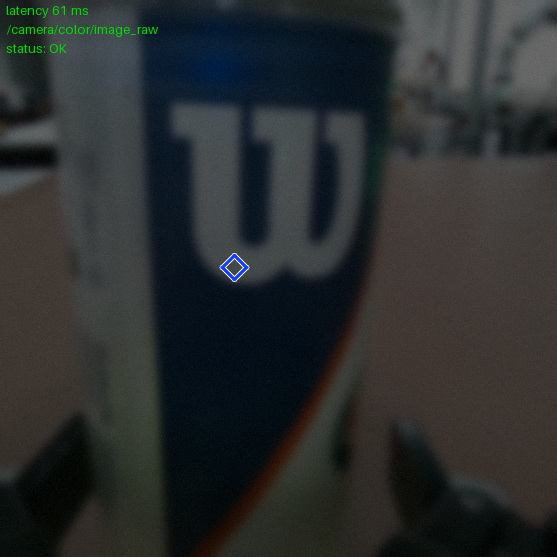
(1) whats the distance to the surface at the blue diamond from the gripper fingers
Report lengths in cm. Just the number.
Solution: 9.4
